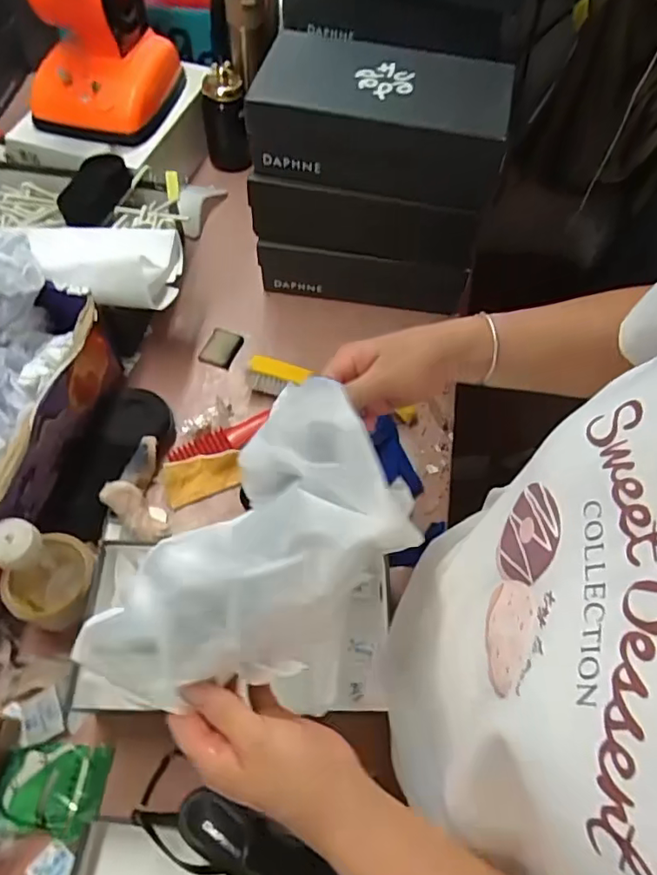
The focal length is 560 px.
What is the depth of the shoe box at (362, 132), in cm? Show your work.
Edge pixels: (246, 99), (507, 141)
Actual span ≈ 32.2 cm
Apparent span = √((507 - 246)² + (141 - 99)²) = 264 px
Depth = focal length × actual span / apparent span = 560 × 32.2 / 264 = 68.3 cm
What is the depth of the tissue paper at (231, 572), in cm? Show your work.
Edge pixels: (343, 390), (90, 683)
Actual span ≈ 25.5 cm
Apparent span = √((343 - 90)² + (683 - 390)²) = 387 px
Depth = focal length × actual span / apparent span = 560 × 25.5 / 387 = 36.9 cm
